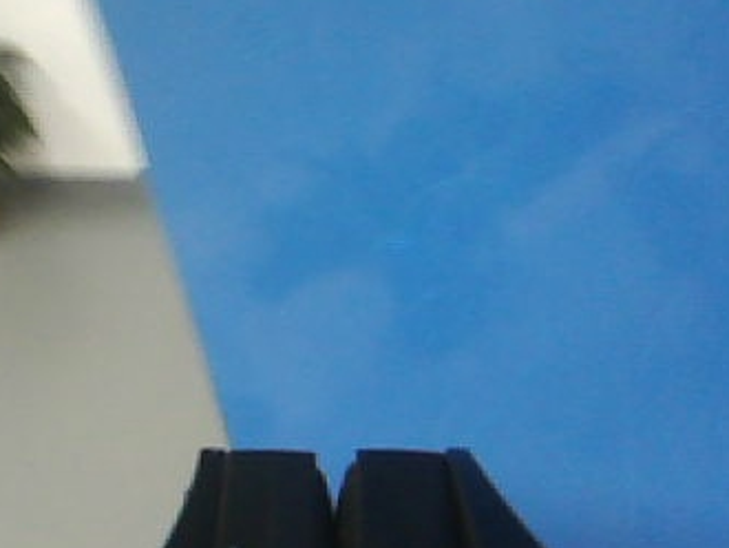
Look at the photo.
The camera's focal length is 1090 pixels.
Comparing the surface at column 500, row 485 and the surface at column 473, row 493, the smaller distance from the camera belongs to the surface at column 473, row 493.
The z-distance from the camera to the surface at column 456, row 500 is 4 in.
The surface at column 171, row 546 has a depth from the camera of 4 in.
The 3D distance between the surface at column 500, row 485 and the surface at column 473, row 493 comes to 7 in.
